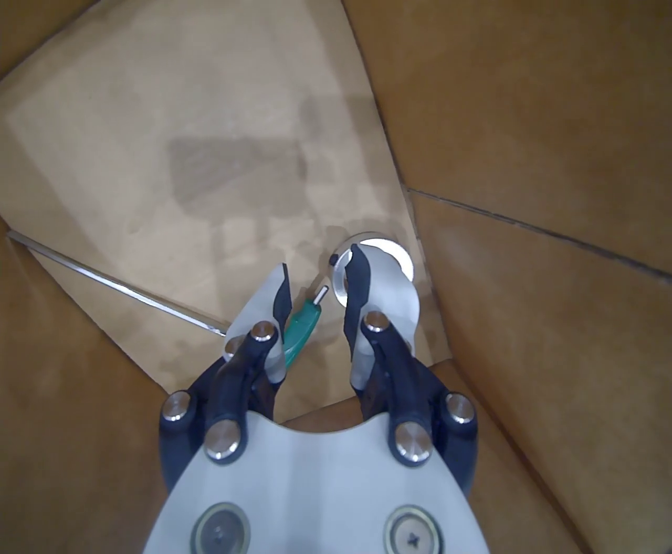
### Figure out whether the long thin metal rod seen at (116, 286) or the box floor seen at (158, 131) is nearer the camera.
The box floor

### Figure out whether pixel (86, 224) or pixel (243, 27) is nearer the camera.
Pixel (243, 27)

### Figure out whether pixel (590, 353) or pixel (200, 43) is nearer the camera.
Pixel (590, 353)

